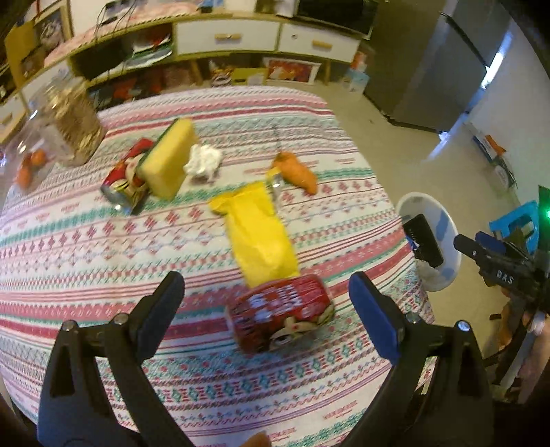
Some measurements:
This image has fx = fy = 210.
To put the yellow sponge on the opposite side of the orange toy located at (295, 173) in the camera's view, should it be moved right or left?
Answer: Right
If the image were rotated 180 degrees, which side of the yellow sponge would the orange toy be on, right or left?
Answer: Left
